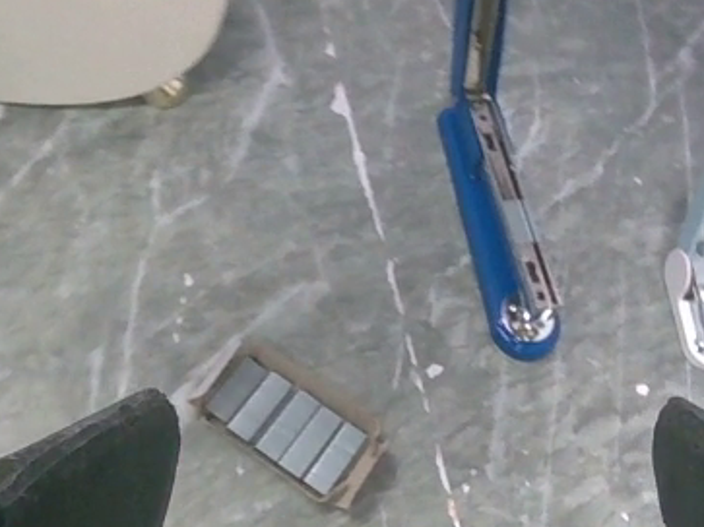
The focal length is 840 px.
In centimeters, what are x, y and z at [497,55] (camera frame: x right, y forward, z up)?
(7.9, 45.1, 11.2)

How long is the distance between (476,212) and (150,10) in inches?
7.42

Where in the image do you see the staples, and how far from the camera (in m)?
(291, 427), 0.390 m

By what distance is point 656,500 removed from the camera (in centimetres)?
40.0

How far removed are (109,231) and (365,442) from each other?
16.4cm

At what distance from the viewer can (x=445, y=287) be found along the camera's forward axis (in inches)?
17.25

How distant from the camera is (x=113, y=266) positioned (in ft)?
1.380

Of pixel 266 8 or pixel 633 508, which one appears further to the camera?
pixel 266 8

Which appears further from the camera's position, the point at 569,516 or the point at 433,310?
the point at 433,310

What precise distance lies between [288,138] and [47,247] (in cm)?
13.4

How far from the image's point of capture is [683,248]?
443 millimetres

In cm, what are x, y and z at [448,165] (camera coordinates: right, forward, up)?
(5.6, 46.9, 5.4)

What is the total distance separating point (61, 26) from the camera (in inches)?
15.04

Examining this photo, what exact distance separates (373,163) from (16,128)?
182 millimetres

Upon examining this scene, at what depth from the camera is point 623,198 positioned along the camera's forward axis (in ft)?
1.570

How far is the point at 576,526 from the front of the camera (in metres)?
0.390

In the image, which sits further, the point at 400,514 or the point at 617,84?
the point at 617,84

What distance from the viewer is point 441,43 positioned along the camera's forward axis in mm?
510

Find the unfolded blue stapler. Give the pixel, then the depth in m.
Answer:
(489, 235), 0.440 m
